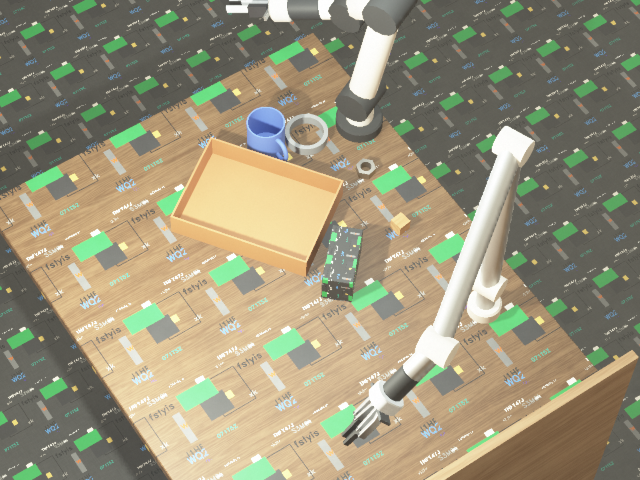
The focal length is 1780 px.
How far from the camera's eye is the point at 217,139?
386.7cm

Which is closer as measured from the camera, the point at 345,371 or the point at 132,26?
the point at 345,371

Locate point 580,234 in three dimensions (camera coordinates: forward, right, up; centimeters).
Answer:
(462.7, 67.7, 1.4)

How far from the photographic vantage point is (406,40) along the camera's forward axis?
495.0 cm

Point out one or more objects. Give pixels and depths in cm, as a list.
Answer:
- nut [365,173]: 387.3 cm
- bin [257,206]: 384.3 cm

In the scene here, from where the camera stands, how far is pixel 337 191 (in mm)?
3802

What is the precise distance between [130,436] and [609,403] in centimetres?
125.9

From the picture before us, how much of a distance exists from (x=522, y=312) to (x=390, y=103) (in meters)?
1.25

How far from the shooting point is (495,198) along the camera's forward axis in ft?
10.34

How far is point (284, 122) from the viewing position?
3.85 m

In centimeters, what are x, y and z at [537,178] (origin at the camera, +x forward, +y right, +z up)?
(471.6, 57.6, 16.3)

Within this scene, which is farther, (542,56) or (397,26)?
(542,56)

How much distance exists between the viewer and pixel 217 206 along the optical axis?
384.1 centimetres

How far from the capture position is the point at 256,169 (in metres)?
3.89

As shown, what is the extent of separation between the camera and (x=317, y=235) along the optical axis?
3.74m

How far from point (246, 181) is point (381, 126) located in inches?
12.87

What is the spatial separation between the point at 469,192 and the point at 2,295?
1.24m

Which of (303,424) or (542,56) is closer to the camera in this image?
(303,424)
